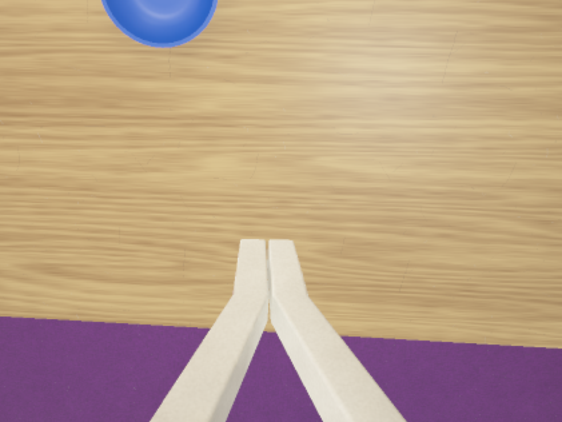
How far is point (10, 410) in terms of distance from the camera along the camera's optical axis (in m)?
1.93

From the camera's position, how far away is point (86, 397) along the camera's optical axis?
73.87 inches

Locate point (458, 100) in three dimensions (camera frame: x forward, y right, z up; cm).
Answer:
(39.6, 13.1, 8.3)

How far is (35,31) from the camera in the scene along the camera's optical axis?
0.36m

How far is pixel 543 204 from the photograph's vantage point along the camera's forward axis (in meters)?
0.45

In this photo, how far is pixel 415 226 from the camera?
0.46 m

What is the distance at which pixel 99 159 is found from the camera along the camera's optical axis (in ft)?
1.39

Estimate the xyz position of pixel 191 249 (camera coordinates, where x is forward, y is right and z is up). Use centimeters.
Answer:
(47.4, -8.3, -3.5)

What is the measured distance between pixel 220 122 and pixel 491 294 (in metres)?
0.30

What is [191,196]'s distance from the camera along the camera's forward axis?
1.453ft

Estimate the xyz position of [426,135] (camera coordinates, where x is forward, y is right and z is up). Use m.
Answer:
(0.412, 0.112, 0.059)

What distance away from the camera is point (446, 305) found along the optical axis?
50.9 cm

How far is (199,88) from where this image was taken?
389 mm
